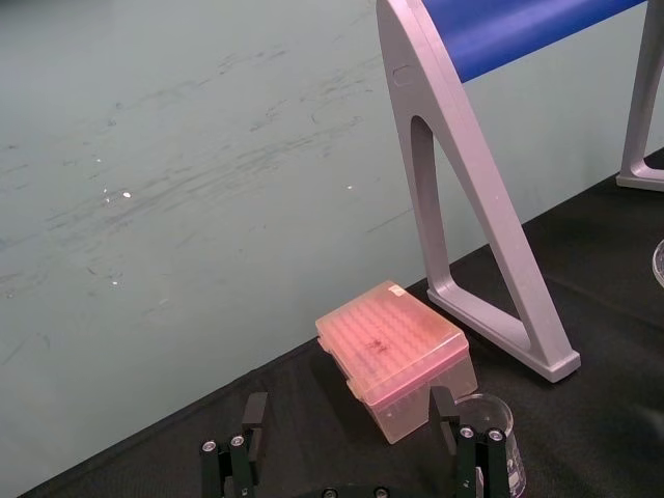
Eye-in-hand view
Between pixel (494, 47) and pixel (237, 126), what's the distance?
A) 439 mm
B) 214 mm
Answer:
A) 439 mm
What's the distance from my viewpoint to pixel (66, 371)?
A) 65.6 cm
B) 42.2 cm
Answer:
A) 65.6 cm
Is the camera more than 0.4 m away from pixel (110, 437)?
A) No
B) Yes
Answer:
B) Yes
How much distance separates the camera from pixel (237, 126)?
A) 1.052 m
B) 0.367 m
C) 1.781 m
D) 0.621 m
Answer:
D) 0.621 m
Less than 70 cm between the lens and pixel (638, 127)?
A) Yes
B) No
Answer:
A) Yes
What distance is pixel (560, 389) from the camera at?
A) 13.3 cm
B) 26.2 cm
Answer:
B) 26.2 cm
